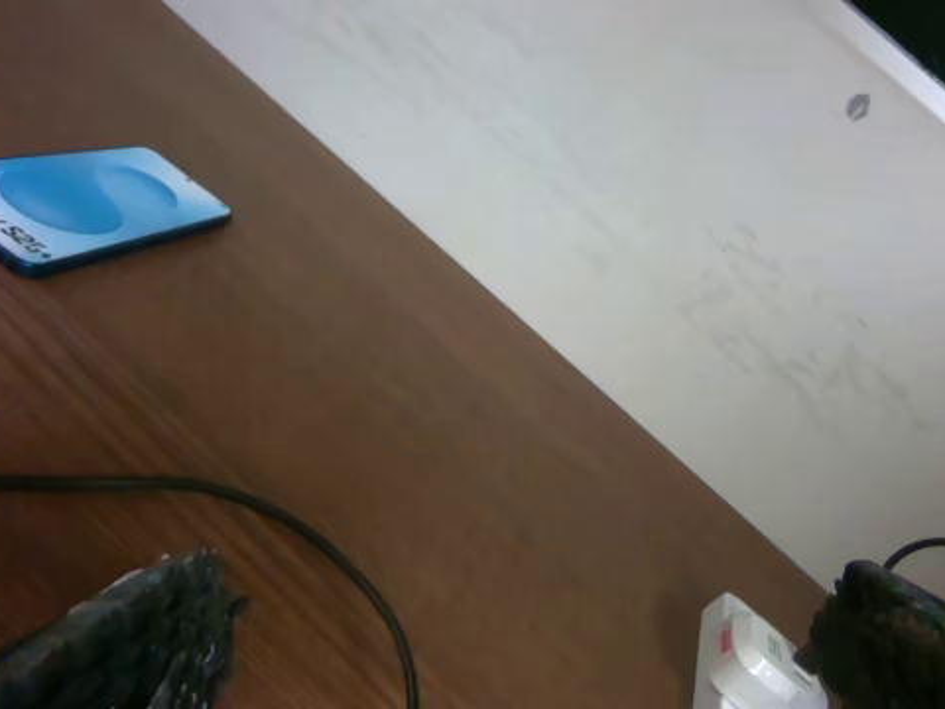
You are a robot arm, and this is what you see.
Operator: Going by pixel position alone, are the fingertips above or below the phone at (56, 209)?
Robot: The fingertips appear below the phone at (56, 209) in the image.
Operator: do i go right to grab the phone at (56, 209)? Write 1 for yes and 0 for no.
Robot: 0
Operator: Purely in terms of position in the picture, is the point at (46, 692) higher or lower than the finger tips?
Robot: In the picture, the point at (46, 692) appears lower than the finger tips.
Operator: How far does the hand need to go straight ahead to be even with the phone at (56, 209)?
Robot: 26.0 cm ahead.
